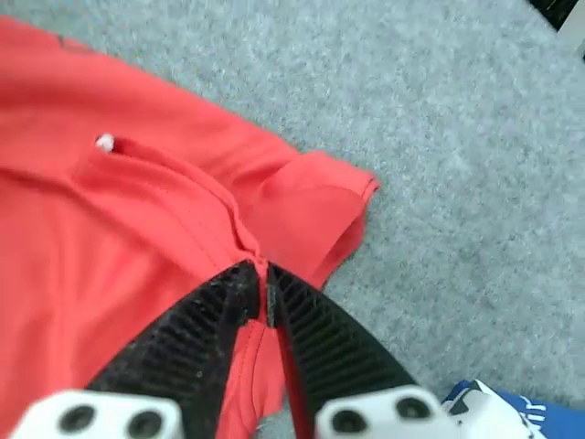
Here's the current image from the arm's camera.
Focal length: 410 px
Next: depth of pixel <194, 124> minus depth of pixel <382, 369>. Report lengths in cm. No need to be exact.

12

Give me the depth of pixel <132, 132>. Report lengths in cm. No need to be exact.

21

Tell me if pixel <281, 186> is nearer to the camera than 40 centimetres.

yep

Depth comparison between pixel <389, 424> and pixel <90, 23>: which is farther?

pixel <90, 23>

Please tell me the depth of pixel <268, 180> as seen from the camera. Report lengths in cm. No need to be exact.

21

Pixel <194, 124> from pixel <90, 23>, distance? Report lengths in cm. No need to be exact.

8

